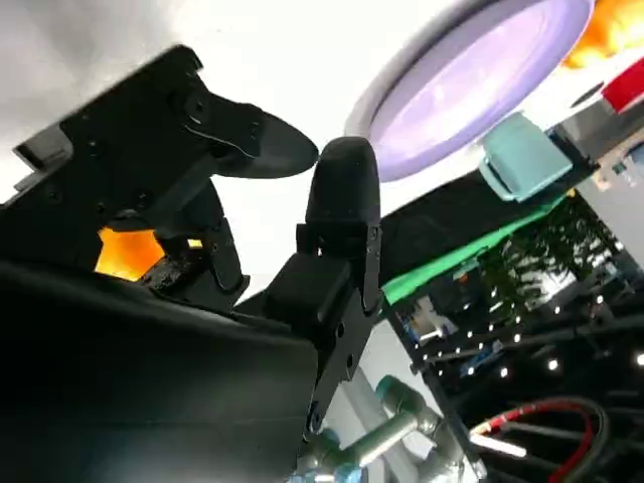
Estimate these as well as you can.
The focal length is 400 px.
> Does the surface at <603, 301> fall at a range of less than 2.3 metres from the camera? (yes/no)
No
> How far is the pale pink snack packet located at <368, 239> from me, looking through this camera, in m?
Not visible
